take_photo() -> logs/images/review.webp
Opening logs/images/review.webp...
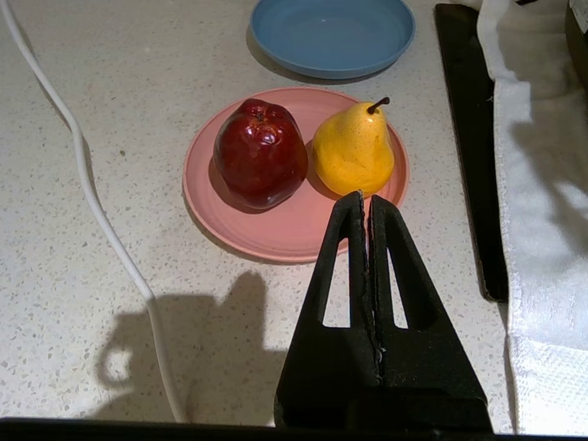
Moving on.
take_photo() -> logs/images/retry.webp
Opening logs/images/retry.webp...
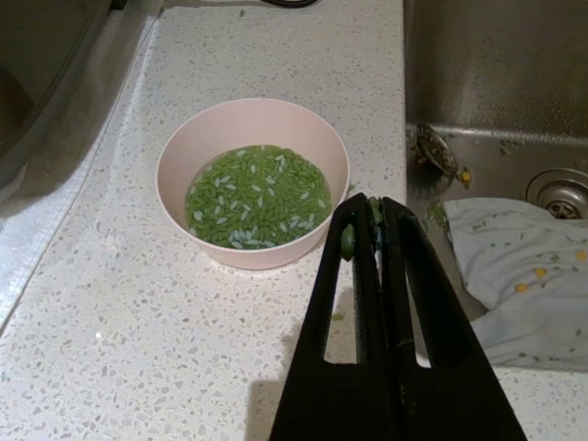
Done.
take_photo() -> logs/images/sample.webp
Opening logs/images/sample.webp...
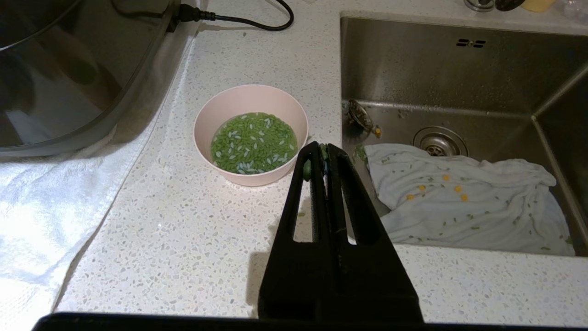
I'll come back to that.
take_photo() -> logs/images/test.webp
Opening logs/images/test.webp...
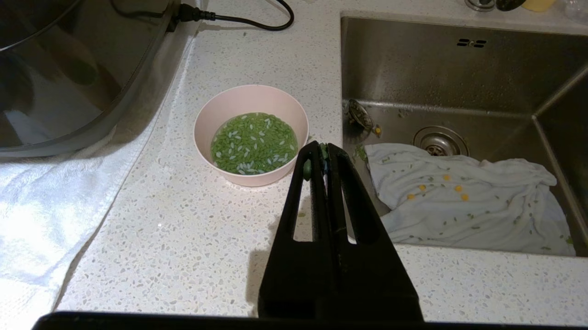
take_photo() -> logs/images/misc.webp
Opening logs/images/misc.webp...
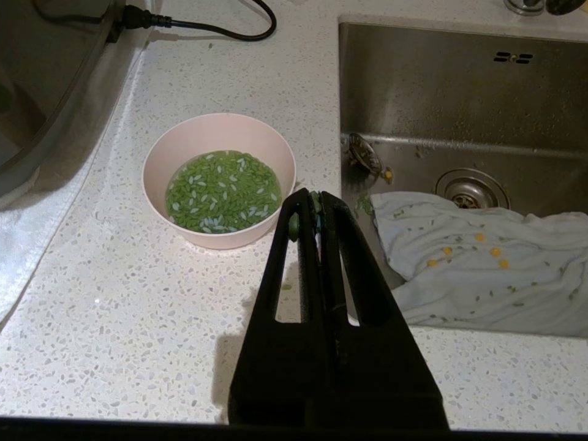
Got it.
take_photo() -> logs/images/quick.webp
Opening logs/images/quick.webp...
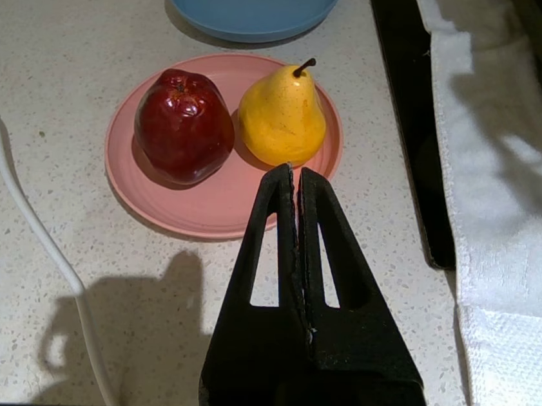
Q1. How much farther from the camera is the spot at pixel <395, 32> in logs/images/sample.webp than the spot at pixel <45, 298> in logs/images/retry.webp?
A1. 16.7 centimeters

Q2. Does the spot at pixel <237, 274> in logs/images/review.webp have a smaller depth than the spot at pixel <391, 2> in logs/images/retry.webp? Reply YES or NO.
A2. YES

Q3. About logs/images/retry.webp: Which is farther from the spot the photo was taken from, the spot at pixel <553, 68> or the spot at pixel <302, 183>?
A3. the spot at pixel <553, 68>

